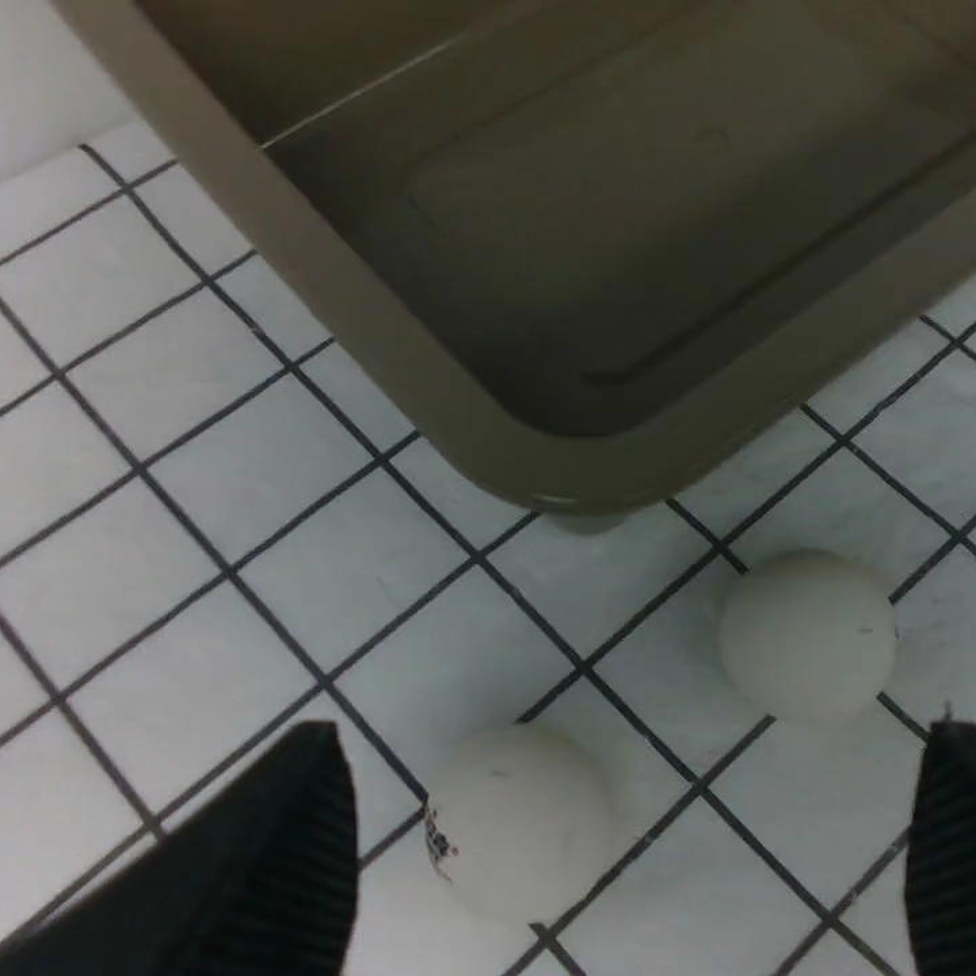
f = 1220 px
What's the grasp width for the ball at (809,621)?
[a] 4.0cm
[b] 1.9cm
[a] 4.0cm
